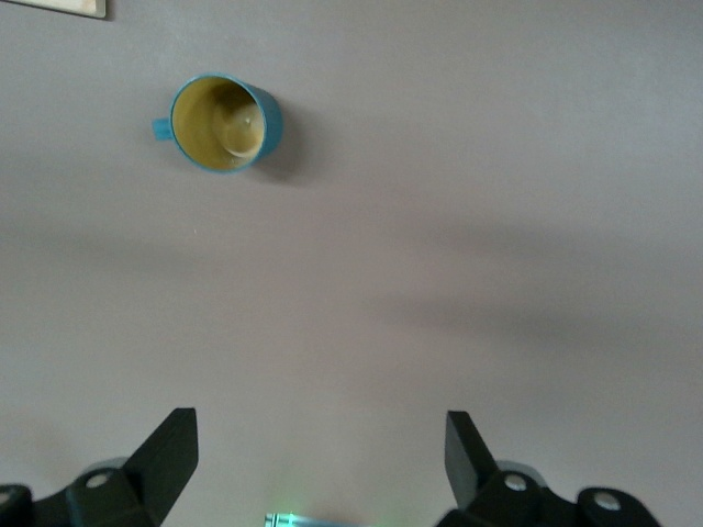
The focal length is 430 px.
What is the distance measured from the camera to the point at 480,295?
0.500 metres

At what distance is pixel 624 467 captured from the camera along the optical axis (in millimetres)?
577

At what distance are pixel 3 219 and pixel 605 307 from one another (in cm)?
71.0

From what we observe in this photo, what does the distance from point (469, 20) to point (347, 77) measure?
12.8 centimetres

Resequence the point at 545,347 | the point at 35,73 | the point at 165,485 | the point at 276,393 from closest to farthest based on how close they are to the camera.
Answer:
the point at 165,485
the point at 35,73
the point at 545,347
the point at 276,393

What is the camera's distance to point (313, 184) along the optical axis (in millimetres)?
463

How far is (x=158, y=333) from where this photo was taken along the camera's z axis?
530mm

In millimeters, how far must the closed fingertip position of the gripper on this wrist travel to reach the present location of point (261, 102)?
305

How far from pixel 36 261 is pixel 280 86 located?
360 millimetres

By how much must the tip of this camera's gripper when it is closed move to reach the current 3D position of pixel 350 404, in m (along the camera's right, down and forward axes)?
(0.006, 0.123, 0.393)

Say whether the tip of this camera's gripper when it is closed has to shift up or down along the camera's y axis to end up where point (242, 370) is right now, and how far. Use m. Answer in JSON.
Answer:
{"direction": "down", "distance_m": 0.075}

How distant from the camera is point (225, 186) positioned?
46.6cm

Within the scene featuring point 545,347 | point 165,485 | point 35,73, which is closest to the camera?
point 165,485

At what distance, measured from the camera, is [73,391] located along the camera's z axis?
0.563m

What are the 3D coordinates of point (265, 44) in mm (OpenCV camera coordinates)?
(-88, -218, 418)

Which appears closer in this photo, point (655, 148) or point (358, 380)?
point (655, 148)

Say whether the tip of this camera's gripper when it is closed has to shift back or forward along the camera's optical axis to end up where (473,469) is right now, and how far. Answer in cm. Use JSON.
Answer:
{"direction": "back", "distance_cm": 5.0}

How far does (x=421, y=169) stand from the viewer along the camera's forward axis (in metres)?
0.453

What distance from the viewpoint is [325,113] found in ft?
1.435

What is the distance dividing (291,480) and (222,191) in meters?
0.415

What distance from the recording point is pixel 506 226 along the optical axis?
1.545ft

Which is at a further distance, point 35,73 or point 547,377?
point 547,377

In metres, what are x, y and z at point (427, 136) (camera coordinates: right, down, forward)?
(0.076, -0.134, 0.442)

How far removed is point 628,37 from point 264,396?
56.8 centimetres

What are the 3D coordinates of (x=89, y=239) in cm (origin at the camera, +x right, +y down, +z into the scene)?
(-30.8, -3.0, 49.1)

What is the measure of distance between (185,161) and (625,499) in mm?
469
